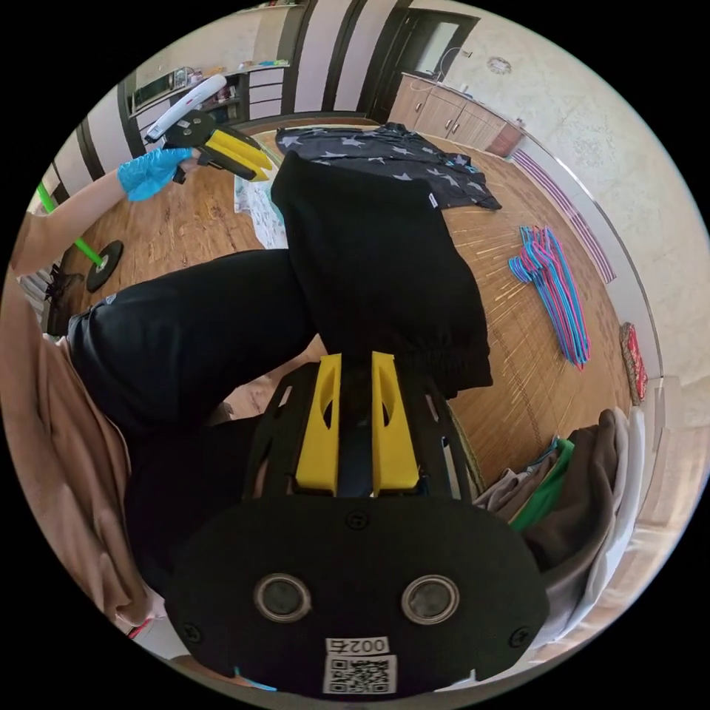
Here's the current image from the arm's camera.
Query: the camera and point [537, 419] more than 0.17 m apart?
Result: yep
Query: Say which is nearer to the lens: point [444, 213] or point [524, 477].
Result: point [524, 477]
Query: is point [466, 197] behind point [280, 357] depth-wise
Result: yep
Query: How far does the camera sit from point [479, 209] (m)?
Result: 0.504
Query: What is the distance between the camera and point [413, 469] (m)?
Result: 0.062
